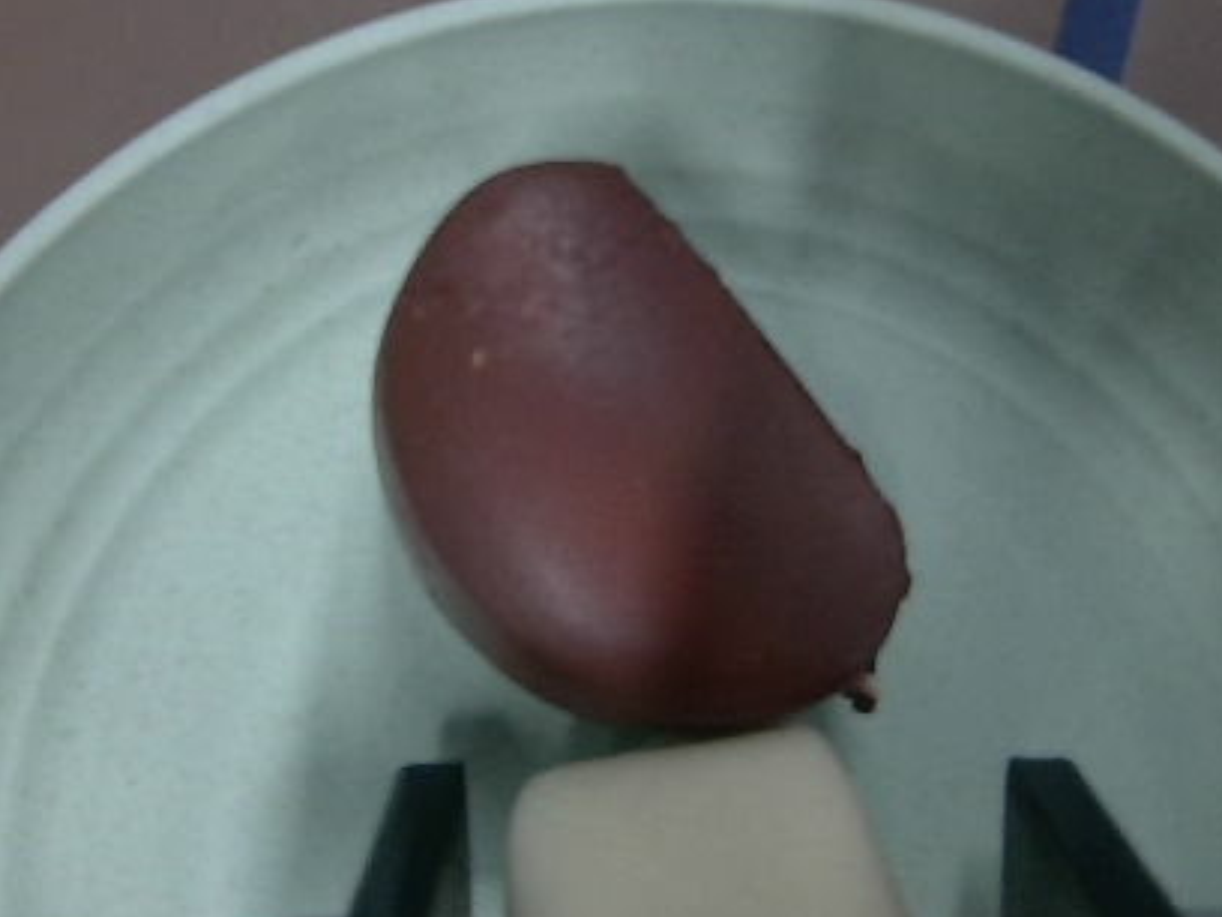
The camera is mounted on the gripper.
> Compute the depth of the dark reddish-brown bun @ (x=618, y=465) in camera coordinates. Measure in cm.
Somewhere near 13.1 centimeters.
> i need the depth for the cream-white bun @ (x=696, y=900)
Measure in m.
The camera is 0.118 meters from the cream-white bun @ (x=696, y=900).
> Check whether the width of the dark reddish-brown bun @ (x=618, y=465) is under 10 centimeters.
Yes.
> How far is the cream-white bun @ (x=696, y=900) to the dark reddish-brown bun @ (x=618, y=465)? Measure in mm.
I get 39 millimeters.
